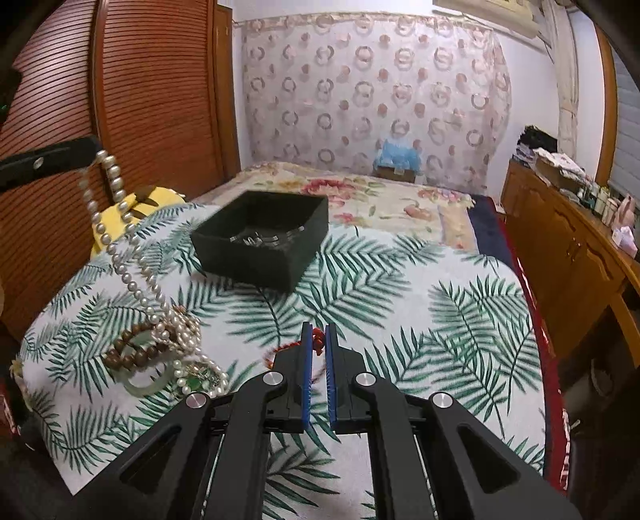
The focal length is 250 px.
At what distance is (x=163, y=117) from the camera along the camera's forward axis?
2.593 feet

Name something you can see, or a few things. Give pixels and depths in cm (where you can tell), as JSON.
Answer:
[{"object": "black open box", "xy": [260, 236], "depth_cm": 33.9}, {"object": "red bead string", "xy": [318, 344]}, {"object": "strand", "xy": [105, 239]}, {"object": "brown bead bracelet", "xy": [128, 352]}, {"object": "pale green bangle", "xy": [146, 384]}, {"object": "slatted wooden wardrobe", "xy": [140, 92]}]

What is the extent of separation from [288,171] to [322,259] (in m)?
1.230

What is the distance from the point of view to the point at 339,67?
148.2 centimetres

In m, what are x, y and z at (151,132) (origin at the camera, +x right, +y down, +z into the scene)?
(-0.728, -0.602, 0.764)

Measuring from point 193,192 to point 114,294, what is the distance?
106.3 cm

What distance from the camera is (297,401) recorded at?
0.072 m

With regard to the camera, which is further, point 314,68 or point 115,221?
point 314,68

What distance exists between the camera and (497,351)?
7.28 inches

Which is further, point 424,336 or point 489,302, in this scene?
point 489,302

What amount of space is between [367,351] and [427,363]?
0.055 m

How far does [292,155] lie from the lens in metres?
2.098

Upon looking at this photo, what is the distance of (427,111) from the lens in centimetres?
151.8

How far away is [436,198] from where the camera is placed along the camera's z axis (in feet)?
3.728

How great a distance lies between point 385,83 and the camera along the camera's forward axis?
147.7cm

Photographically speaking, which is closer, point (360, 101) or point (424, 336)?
point (424, 336)

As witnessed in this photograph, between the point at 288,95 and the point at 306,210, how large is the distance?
2022mm

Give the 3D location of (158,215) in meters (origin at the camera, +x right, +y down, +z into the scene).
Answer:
(-0.338, -0.115, 0.431)
